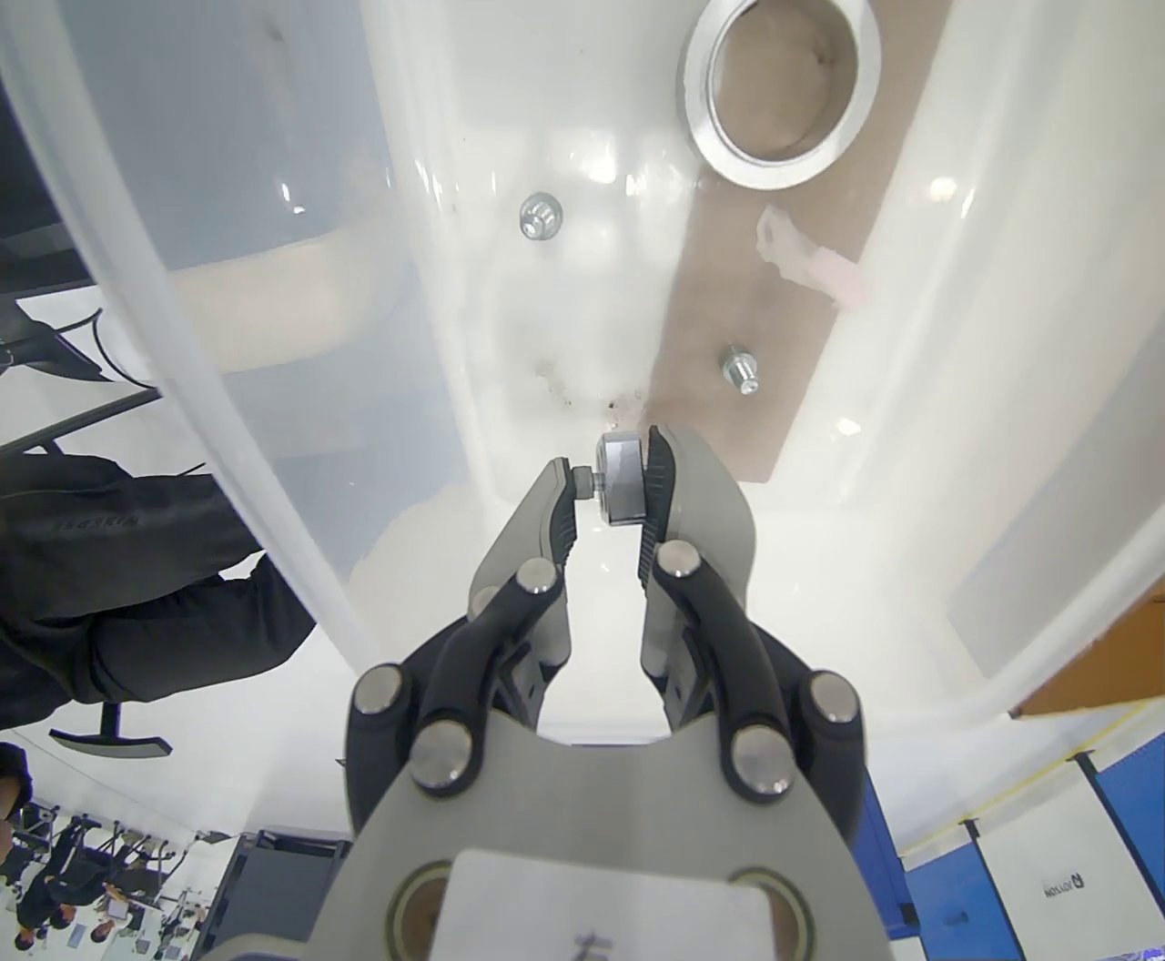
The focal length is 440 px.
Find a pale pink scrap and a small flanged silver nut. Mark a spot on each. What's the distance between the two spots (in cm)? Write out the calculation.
Pale pink scrap: at (805, 259), depth ≈ 14.3 cm
Small flanged silver nut: at (539, 217), depth ≈ 13.0 cm
Offset across the image ≈ 8.6 cm
Depth offset = 14.3 - 13.0 = 1.3 cm
Distance = √(offset across the image² + depth offset²) = √(8.6² + 1.3²) = 8.7 cm
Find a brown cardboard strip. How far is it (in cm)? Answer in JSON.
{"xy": [728, 273], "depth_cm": 14.5}
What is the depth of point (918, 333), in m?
0.159
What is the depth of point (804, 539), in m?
0.225
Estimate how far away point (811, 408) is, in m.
0.178
